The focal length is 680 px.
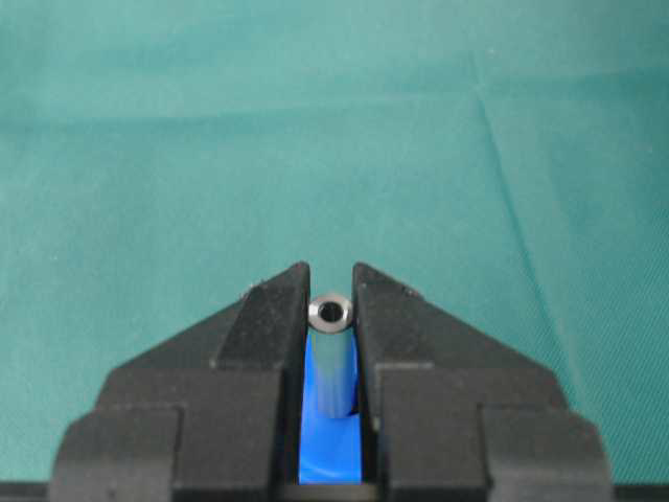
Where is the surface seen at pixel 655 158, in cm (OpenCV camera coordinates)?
(14.8, -4.6, 30.8)

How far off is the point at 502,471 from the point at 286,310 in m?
0.053

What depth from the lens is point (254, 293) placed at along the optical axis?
0.129 m

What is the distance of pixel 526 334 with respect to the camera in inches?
10.35

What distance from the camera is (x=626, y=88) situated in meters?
0.331

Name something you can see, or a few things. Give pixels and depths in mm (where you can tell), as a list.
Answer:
- small gear (330,313): 148 mm
- shaft (332,361)

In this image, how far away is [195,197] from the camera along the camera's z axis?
0.977 ft

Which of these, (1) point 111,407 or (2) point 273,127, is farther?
(2) point 273,127

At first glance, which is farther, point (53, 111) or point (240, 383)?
point (53, 111)

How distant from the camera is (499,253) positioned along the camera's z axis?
0.282 meters

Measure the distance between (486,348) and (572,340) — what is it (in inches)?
6.85

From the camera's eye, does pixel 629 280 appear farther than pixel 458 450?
Yes

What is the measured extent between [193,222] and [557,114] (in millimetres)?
177

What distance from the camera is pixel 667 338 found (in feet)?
0.858

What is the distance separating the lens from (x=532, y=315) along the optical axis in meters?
0.267

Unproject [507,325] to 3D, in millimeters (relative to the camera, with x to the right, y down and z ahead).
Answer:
(69, 25, 265)

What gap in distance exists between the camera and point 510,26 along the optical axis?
354 mm

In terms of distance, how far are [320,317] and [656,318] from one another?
0.588ft
